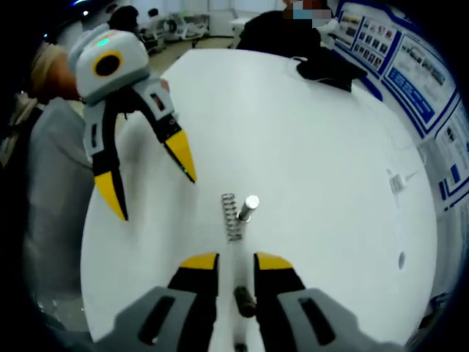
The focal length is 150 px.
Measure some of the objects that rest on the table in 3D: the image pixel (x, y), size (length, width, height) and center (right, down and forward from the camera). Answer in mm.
silver metal pin: [250, 204], [12, 12, 57], [11, 34, 145] mm

